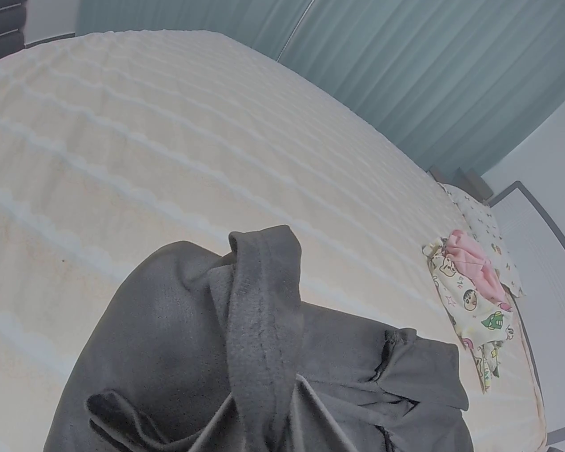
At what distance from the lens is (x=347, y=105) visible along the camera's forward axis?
141.8 cm

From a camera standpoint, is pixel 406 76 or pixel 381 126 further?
pixel 381 126

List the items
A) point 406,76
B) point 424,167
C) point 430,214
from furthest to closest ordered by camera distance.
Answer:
point 424,167 > point 406,76 > point 430,214

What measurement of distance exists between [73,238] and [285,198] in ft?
0.781

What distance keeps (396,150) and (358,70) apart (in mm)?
580

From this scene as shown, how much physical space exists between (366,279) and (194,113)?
0.348 m

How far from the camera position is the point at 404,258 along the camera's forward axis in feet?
1.294

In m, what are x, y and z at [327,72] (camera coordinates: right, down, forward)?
(0.284, -0.956, 1.302)

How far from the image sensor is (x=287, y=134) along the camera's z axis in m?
0.451

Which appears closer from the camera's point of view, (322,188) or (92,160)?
(92,160)

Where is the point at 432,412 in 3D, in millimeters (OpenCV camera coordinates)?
(170, 196, 175)

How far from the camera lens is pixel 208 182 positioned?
0.250m

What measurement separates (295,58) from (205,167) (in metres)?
1.406

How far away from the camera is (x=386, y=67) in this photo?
1.219m

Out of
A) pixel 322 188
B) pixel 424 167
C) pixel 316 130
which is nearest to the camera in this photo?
pixel 322 188

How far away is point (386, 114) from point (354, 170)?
119.5cm

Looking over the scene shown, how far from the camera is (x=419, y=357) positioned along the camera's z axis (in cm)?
21.9

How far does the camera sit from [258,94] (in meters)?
0.534

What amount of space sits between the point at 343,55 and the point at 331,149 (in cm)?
112.6

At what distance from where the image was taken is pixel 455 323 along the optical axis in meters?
0.361

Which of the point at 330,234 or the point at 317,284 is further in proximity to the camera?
the point at 330,234

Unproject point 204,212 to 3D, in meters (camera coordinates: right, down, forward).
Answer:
(-0.076, -0.015, 0.220)

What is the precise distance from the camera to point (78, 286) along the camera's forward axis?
12.0cm
